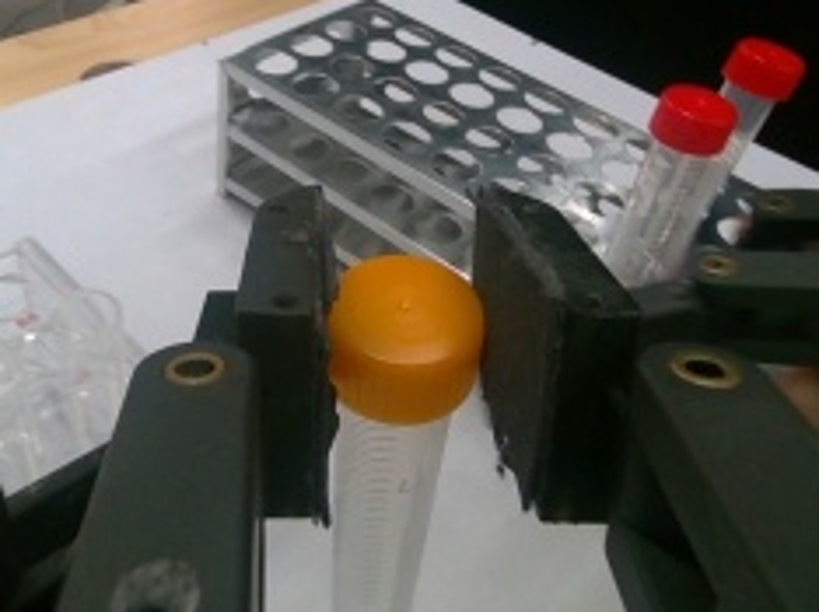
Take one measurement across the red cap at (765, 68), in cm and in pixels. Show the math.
Physical size ≈ 2.1 cm
Opposite edges: (733, 53), (796, 84)
Size in the image = √((796 - 733)² + (84 - 53)²) = 70 px
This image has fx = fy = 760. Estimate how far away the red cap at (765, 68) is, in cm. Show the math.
Depth = focal length × physical size / size in the image = 760 × 2.1 / 70 = 22.8 cm
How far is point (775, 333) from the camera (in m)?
0.137
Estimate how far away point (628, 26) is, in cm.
106.8
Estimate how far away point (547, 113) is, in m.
0.314
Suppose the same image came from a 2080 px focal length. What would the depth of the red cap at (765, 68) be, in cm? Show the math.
Depth = focal length × physical size / size in the image = 2080 × 2.1 / 70 = 62.4 cm
